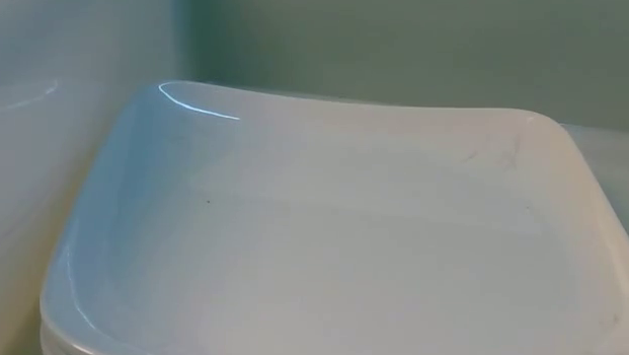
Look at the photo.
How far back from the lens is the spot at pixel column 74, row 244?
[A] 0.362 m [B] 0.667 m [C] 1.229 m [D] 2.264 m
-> [A]
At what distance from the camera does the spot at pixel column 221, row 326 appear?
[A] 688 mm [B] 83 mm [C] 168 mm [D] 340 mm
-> [D]
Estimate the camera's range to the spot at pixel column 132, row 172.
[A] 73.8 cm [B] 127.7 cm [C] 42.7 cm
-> [C]
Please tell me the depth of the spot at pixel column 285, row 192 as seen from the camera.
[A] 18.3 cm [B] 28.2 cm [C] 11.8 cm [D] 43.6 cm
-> [D]
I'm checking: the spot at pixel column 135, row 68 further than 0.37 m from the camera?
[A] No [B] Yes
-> [B]
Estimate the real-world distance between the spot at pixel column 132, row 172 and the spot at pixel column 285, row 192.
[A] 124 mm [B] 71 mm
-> [B]
